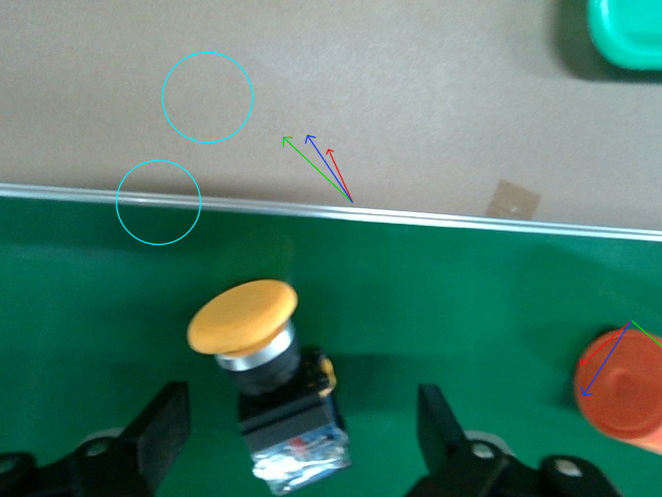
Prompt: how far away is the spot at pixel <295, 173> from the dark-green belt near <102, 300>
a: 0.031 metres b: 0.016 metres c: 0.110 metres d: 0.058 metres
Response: c

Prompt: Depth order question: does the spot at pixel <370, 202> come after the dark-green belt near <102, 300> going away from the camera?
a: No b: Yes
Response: b

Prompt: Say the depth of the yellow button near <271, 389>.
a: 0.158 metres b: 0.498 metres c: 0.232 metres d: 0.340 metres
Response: a

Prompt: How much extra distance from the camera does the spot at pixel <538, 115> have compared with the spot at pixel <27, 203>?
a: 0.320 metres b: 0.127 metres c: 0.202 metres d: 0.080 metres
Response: d

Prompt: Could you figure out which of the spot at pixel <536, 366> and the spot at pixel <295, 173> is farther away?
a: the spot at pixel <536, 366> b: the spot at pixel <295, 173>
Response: b

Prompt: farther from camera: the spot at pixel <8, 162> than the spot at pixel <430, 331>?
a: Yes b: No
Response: a

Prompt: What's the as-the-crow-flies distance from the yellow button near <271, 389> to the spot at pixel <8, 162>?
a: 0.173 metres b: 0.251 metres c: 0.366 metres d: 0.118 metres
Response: a

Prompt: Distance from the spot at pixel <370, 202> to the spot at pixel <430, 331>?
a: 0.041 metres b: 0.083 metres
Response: b

